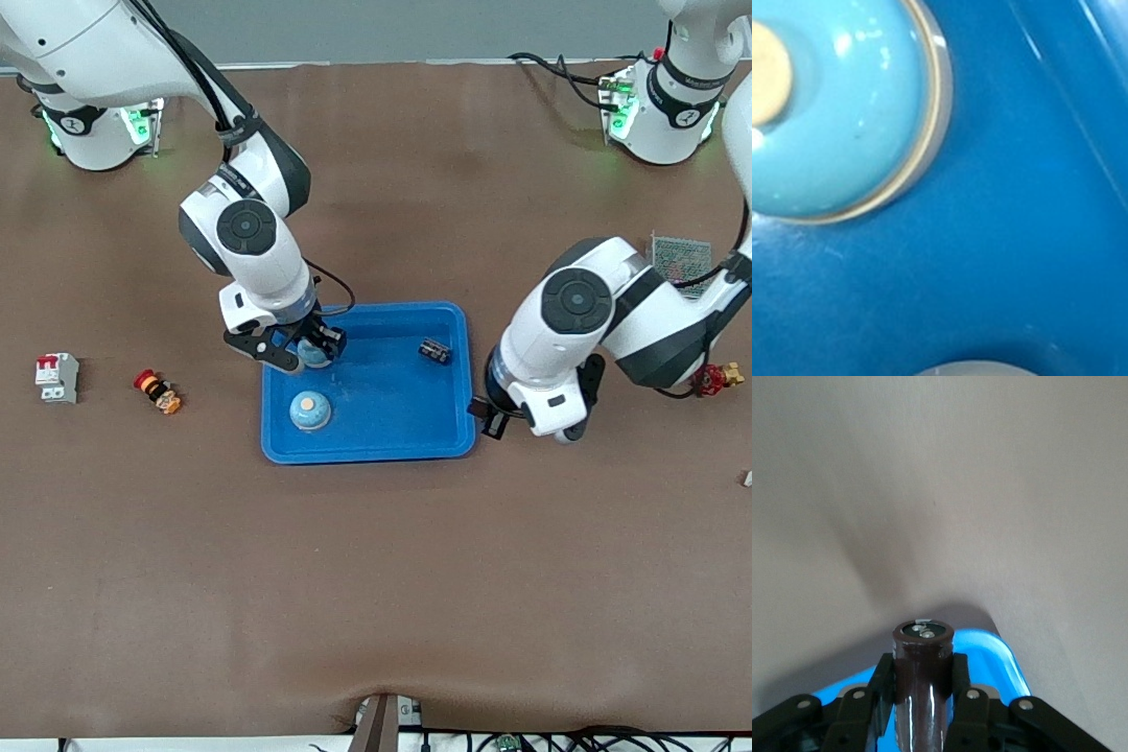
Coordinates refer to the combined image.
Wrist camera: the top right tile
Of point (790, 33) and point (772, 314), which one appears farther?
point (772, 314)

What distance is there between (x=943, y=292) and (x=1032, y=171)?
0.038m

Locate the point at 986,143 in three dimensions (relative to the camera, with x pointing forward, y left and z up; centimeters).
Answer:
(16.8, -1.2, 1.1)

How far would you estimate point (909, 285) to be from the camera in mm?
175

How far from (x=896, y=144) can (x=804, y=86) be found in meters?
0.022

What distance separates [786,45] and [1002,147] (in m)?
0.057

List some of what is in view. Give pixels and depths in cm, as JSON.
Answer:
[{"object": "bell already there", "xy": [797, 80], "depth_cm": 13.5}]

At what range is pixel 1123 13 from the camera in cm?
13.1

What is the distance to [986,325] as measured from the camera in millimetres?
172

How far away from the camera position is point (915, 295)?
0.575 ft

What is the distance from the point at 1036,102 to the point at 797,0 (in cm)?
5.9

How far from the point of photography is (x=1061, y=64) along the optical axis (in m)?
0.160

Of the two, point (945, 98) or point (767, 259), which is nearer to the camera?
point (945, 98)

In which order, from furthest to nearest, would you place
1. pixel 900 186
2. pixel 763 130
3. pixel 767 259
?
1. pixel 767 259
2. pixel 900 186
3. pixel 763 130

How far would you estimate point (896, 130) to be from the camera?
144 millimetres

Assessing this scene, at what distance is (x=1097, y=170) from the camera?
0.163m

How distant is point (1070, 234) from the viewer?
166 millimetres

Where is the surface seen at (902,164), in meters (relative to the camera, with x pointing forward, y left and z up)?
(0.151, 0.008, 0.005)
